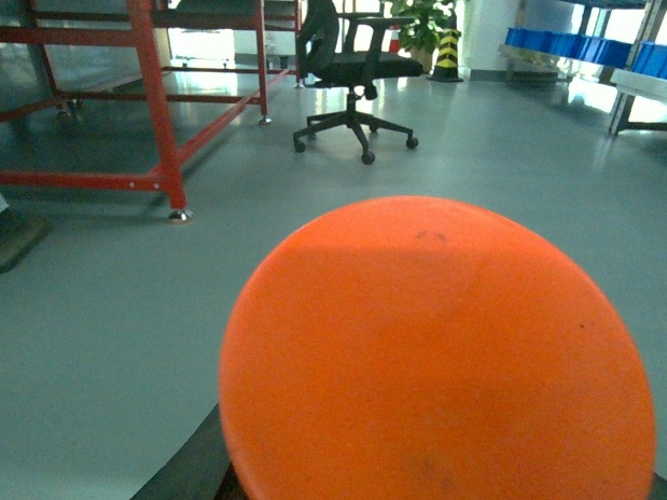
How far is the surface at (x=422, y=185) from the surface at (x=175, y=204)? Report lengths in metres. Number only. 0.980
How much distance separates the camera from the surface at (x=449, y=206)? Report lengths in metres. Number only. 0.079
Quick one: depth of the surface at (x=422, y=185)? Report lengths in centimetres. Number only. 182.8
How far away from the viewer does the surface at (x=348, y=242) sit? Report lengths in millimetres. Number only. 76
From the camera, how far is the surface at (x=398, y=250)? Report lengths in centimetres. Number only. 7.4
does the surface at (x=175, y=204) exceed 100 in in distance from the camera No.
